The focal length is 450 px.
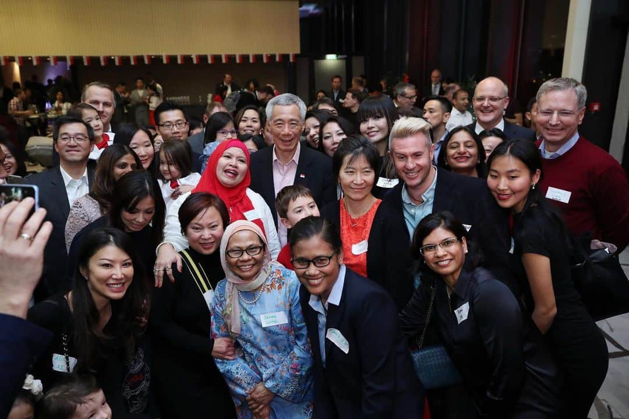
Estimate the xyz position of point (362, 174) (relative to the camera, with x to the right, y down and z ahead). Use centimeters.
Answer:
(26, -19, 246)

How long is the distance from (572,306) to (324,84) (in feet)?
52.8

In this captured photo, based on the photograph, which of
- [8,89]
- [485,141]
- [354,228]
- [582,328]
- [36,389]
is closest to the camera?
[36,389]

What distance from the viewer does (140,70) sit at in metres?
16.0

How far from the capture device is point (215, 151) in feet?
9.66

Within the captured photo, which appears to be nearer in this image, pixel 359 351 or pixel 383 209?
pixel 359 351

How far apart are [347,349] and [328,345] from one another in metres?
0.10

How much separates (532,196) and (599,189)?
2.29 feet

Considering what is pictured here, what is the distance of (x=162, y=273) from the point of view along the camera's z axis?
90.7 inches

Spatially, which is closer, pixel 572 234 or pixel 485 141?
pixel 572 234

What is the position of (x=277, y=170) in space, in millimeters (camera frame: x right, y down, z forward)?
(-276, -289, 3400)

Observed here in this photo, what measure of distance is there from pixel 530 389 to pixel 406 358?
0.55m

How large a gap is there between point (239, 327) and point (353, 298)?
0.63 metres

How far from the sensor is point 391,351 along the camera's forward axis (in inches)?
76.4

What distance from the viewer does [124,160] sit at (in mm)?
2938

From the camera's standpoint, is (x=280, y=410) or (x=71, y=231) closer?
(x=280, y=410)

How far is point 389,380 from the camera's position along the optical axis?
1949mm

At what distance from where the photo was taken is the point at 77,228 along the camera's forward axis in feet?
8.88

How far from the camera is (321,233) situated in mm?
1946

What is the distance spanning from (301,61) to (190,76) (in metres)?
4.15

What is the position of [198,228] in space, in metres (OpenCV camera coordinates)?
(-0.61, 0.10, 2.39)

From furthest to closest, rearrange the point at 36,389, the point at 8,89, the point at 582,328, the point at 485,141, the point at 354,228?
the point at 8,89 > the point at 485,141 > the point at 354,228 > the point at 582,328 > the point at 36,389

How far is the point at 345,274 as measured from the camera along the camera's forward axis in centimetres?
200
